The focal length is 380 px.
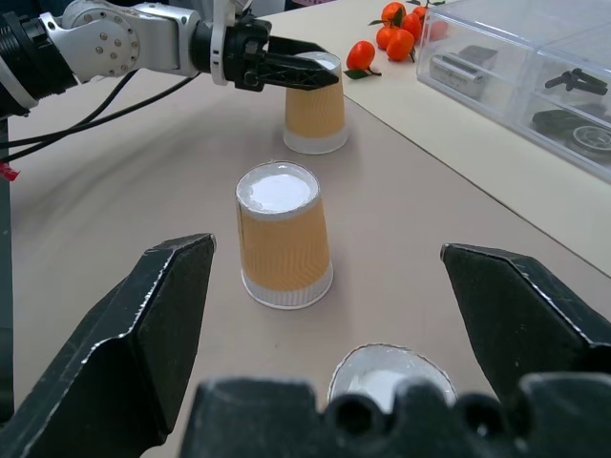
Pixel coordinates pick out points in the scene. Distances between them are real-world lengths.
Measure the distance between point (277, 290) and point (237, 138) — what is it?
0.24 m

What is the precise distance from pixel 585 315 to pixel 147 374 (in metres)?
0.07

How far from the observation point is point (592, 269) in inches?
11.28

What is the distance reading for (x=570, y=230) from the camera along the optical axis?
31.8cm

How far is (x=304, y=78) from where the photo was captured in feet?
1.14

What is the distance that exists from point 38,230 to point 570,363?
393mm

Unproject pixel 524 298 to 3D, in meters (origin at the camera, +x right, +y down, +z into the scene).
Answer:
(0.042, 0.013, 0.069)

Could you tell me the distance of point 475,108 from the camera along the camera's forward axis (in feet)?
1.51

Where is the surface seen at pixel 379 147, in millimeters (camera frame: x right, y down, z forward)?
(89, -91, 423)

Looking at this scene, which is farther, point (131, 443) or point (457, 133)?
point (457, 133)

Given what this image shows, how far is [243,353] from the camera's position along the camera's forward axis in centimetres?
24.9

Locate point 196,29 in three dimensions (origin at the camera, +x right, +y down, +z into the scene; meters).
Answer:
(-0.096, -0.184, 0.343)

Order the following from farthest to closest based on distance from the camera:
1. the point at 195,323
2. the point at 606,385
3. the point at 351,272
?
the point at 351,272 > the point at 195,323 > the point at 606,385

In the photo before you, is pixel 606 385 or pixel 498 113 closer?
pixel 606 385

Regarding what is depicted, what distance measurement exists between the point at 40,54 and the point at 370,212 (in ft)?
1.01

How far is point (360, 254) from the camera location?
1.006ft

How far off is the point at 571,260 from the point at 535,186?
97 millimetres

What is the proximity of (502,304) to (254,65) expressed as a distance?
0.33 metres

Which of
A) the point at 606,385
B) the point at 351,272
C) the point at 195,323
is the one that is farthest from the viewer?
the point at 351,272

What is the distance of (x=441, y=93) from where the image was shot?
1.672ft

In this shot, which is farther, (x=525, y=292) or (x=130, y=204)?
(x=130, y=204)

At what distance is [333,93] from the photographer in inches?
14.68

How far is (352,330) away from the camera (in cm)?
25.8
